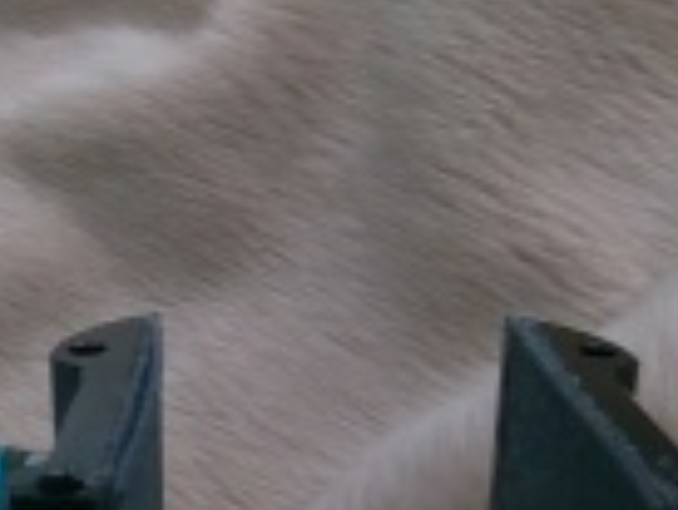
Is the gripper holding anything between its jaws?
No, nothing is gripped.
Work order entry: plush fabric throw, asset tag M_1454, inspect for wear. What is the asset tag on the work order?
The asset tag is M_1454.
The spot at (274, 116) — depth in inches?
8.3
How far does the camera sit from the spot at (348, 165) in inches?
8.0
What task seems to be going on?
An open gripper seems to be approaching a soft, furry fabric, perhaps to pick it up.
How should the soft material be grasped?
Pinch a raised fold gently.
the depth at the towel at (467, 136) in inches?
7.7
